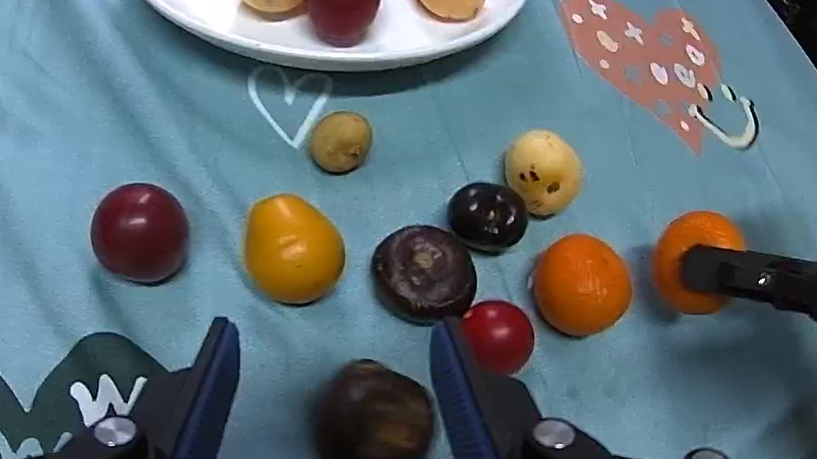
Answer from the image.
In top-left-origin pixel coordinates, would checking whether the y of the small tan fruit located at (339, 142) exceeds the y of the dark brown fruit located at (375, 437) return true?
A) yes B) no
Answer:
B) no
In image pixel coordinates, with x growing rightward, does the small red fruit located at (498, 336) have a smaller x value than the dark brown fruit located at (375, 437)?
A) yes B) no
Answer:
B) no
From the camera's view, would pushing the yellow-orange fruit located at (293, 248) on its right side make it slide toward the pale yellow fruit located at (542, 173)?
A) no B) yes
Answer:
A) no
From the camera's angle, does the dark plum located at (487, 217) head right if it's pushed away from the yellow-orange fruit located at (293, 248)?
A) yes B) no
Answer:
A) yes
If the dark plum located at (487, 217) were shoved sideways into the red plum located at (139, 233), which side of the dark plum located at (487, 217) would take the hit, left or right, as the camera sees it?
A) right B) left
Answer:
B) left
